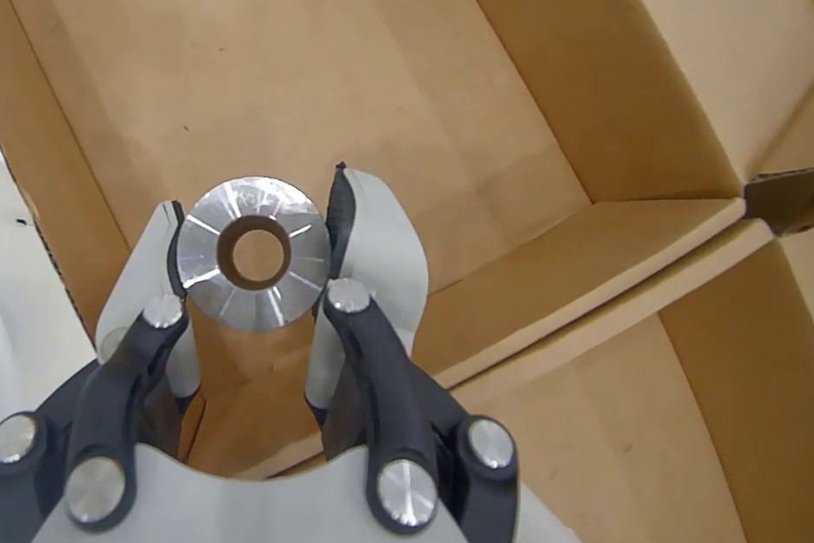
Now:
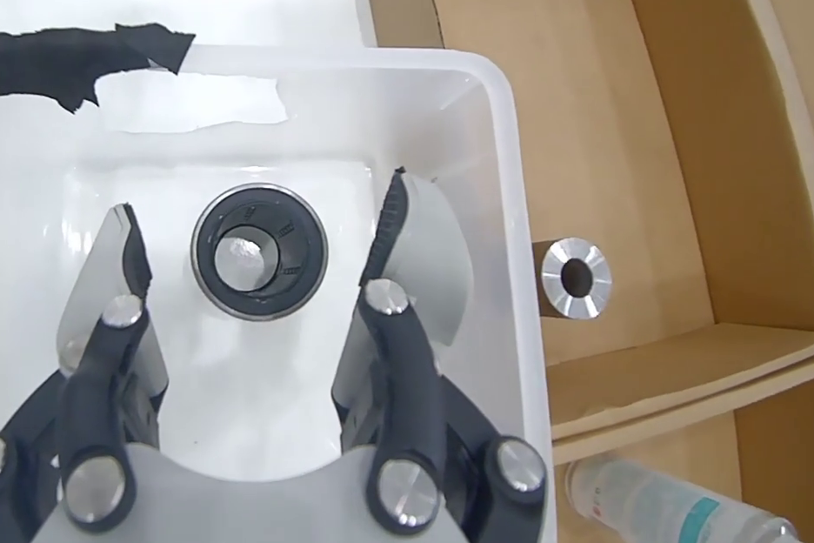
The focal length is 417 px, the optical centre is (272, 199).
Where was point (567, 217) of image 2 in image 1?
[319, 148]
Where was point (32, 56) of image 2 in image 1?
out of view
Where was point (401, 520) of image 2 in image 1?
on the gripper
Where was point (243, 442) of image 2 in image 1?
hidden
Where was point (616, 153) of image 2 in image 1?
[373, 36]
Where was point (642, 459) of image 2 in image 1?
[513, 412]
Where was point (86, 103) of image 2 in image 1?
out of view
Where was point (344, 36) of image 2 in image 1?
out of view
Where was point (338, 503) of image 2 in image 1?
on the gripper
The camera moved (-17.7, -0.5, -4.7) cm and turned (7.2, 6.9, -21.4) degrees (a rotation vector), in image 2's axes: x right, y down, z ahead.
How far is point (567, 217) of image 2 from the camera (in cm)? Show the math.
Same point in image 1: (319, 148)
Lens distortion: too large to triangulate
Depth ≈ 24.3 cm
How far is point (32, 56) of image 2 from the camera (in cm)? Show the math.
Same point in image 1: out of view, so can't triangulate
Depth ≈ 12.8 cm
